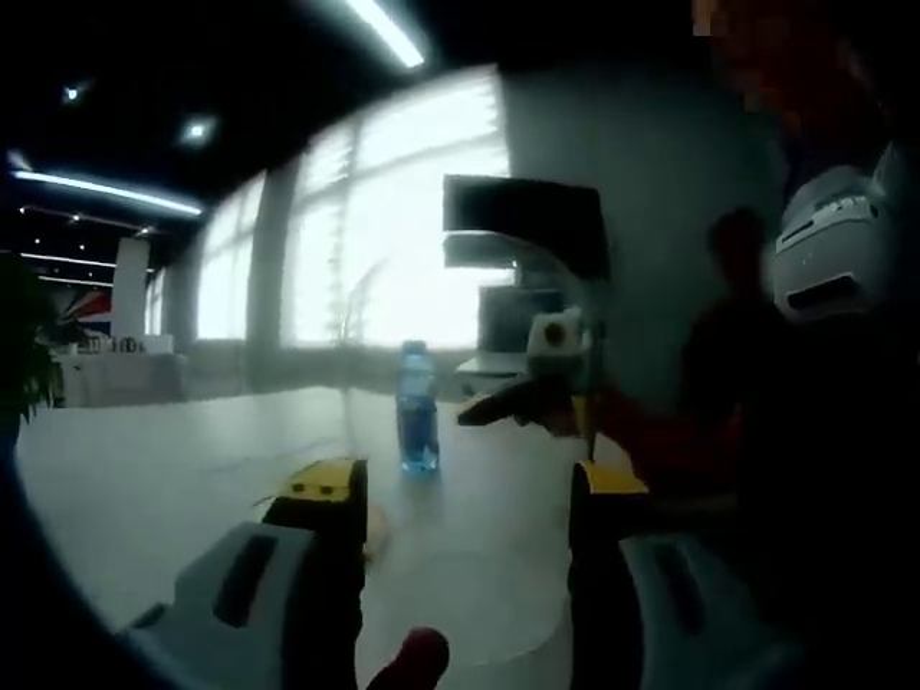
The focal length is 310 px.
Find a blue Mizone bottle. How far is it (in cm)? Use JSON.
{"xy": [417, 410], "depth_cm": 44.3}
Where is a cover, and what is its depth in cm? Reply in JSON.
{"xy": [460, 575], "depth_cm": 21.0}
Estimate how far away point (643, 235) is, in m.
1.109
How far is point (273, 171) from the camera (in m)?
2.290
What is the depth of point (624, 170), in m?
1.144
